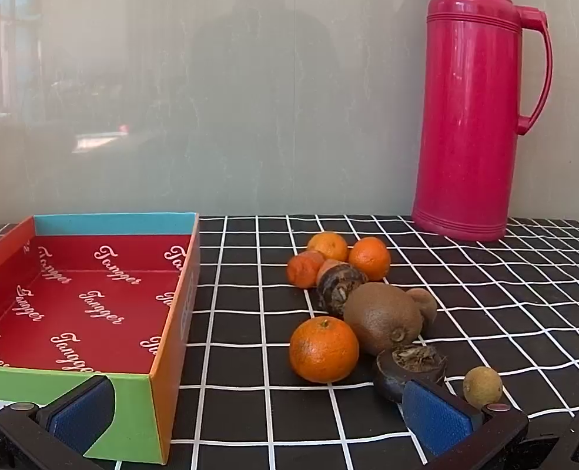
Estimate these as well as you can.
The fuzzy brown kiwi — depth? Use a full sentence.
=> The z-distance from the camera to the fuzzy brown kiwi is 27.1 cm.
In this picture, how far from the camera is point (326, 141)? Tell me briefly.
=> The camera depth at point (326, 141) is 58.8 cm.
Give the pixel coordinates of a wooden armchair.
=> I'd need a view that shows the wooden armchair, and this one doesn't.
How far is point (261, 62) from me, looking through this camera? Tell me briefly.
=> The camera is separated from point (261, 62) by 54.7 cm.
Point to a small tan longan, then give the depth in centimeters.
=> (482, 386), 22.9 cm
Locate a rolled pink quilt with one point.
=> I can't find the rolled pink quilt in this picture.
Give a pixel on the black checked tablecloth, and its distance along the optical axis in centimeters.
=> (555, 280), 41.3 cm
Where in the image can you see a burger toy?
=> I don't see the burger toy anywhere in the frame.
